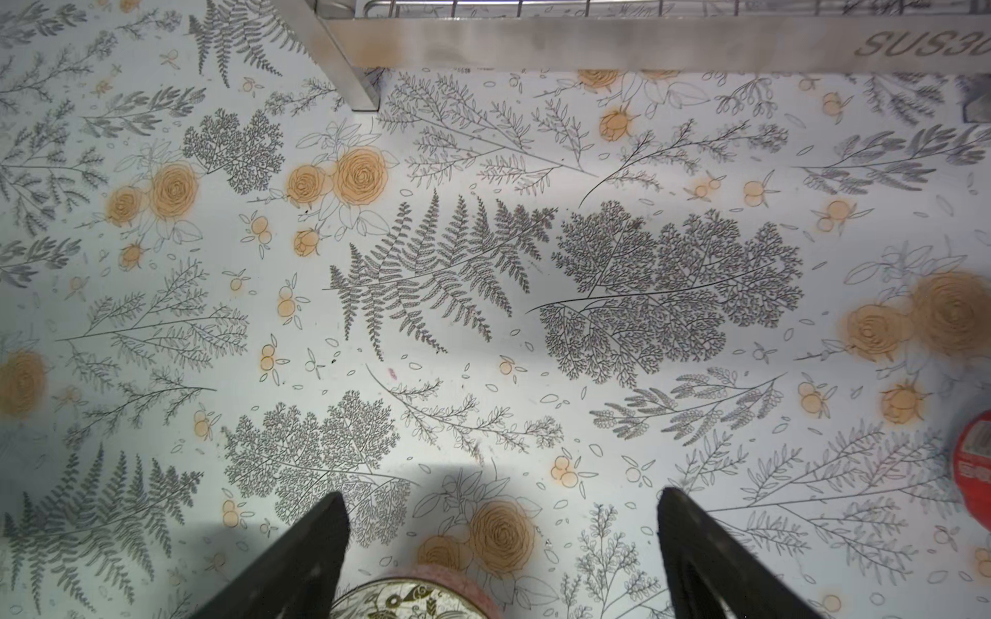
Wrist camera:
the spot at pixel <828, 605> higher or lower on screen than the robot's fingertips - Lower.
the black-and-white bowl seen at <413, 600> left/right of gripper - Left.
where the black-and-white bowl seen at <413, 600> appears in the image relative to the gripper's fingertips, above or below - Below.
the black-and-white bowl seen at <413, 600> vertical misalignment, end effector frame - 13.9 cm down.
